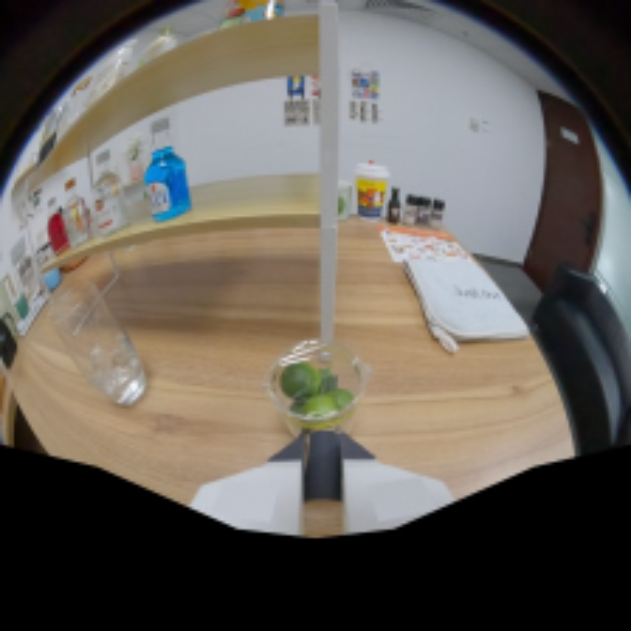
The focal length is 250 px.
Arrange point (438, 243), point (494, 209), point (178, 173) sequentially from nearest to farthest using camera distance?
1. point (178, 173)
2. point (438, 243)
3. point (494, 209)

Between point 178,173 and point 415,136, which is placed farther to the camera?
point 415,136

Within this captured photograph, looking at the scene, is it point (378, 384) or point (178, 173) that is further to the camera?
point (378, 384)

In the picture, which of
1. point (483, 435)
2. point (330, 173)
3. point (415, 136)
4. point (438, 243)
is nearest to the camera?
point (330, 173)

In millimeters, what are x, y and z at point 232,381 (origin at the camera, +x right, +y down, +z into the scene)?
(-87, 68, 242)

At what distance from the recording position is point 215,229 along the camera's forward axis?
0.544 feet

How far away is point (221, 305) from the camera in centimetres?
33.7

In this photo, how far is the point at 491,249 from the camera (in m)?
2.007

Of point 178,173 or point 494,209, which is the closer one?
point 178,173

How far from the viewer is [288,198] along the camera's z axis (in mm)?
192

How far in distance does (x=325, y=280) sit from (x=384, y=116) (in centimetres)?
195.4

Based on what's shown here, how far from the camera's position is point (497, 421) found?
7.55 inches

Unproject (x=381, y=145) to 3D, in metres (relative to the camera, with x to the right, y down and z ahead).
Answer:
(0.510, -1.333, 1.506)

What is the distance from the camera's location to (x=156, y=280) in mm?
401

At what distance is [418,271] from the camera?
365 millimetres

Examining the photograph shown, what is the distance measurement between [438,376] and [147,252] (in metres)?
0.666

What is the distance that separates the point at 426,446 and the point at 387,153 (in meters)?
2.010

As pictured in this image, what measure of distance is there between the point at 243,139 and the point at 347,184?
1568 millimetres

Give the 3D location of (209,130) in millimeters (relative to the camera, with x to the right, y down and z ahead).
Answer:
(-862, -1520, 1413)

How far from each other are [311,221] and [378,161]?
192.0 cm

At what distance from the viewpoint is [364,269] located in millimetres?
409

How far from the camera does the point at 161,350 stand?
0.271m

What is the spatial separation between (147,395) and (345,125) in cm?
199.0
